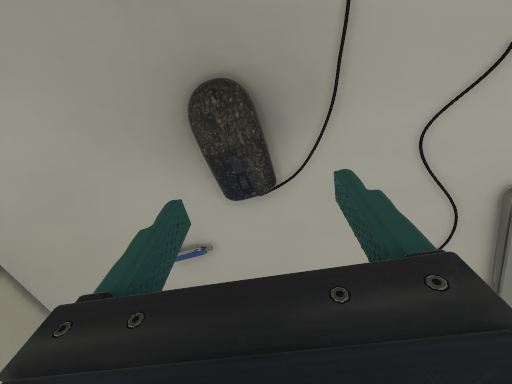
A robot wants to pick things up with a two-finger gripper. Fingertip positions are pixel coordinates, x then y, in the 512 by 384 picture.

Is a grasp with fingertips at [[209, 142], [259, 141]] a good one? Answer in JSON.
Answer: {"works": false, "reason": "too_narrow"}

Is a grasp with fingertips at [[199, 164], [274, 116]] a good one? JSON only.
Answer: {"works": true}

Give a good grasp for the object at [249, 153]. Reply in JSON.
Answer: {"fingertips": [[196, 154], [276, 128]]}

